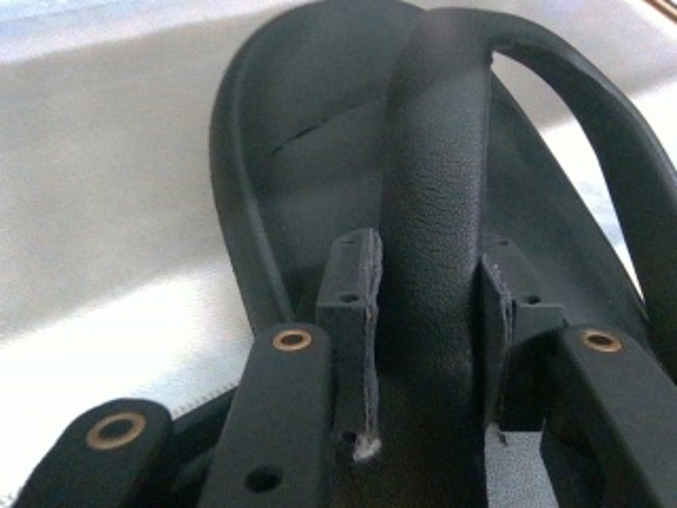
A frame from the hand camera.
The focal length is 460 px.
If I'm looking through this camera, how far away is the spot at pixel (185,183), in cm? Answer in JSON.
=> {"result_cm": 19.2}
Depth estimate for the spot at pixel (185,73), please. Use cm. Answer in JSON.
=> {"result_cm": 22.9}
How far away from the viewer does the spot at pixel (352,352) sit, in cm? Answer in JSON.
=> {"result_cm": 7.7}
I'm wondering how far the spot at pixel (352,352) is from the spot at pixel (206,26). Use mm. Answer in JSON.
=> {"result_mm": 232}
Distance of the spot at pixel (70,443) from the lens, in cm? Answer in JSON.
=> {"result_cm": 5.8}
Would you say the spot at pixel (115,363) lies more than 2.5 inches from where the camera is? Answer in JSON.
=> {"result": true}
